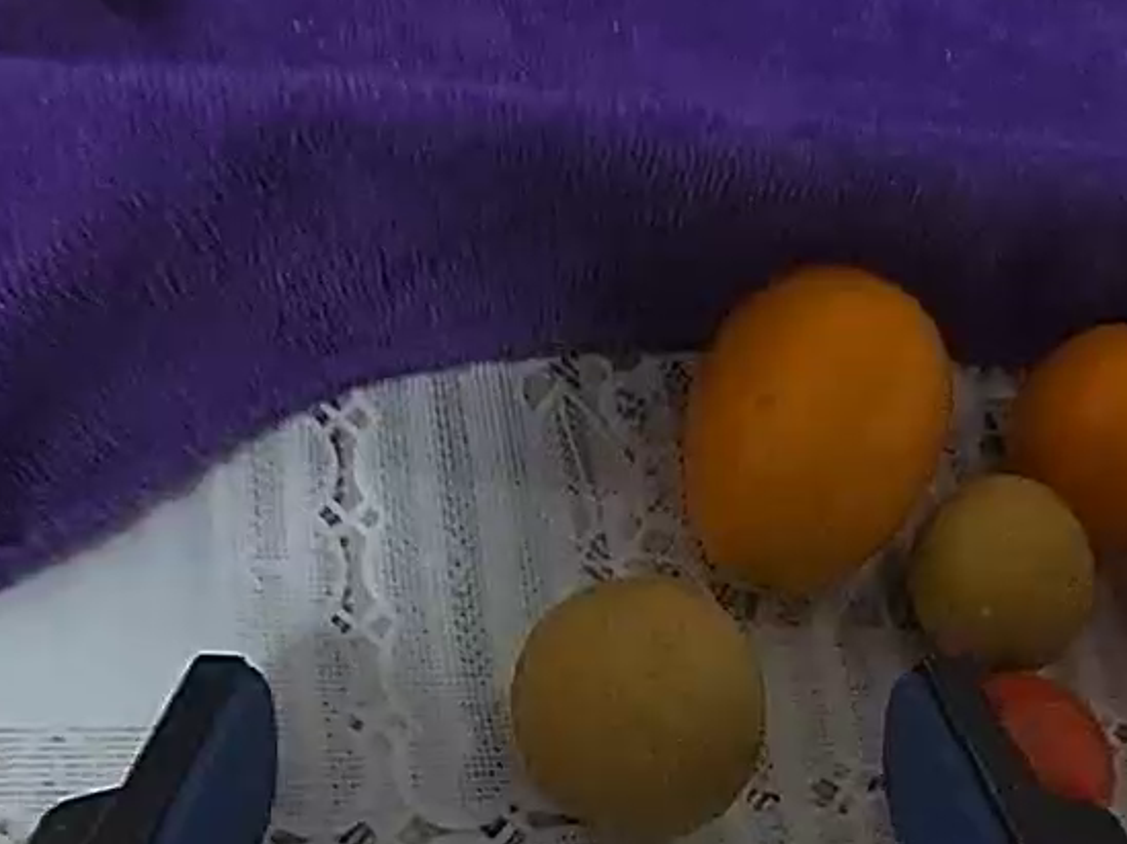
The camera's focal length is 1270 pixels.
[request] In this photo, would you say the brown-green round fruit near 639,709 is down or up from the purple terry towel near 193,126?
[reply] down
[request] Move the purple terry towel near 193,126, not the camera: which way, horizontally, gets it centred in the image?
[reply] right
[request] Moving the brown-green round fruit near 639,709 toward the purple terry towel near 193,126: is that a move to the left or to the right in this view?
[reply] left
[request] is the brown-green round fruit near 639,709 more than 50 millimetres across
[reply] no
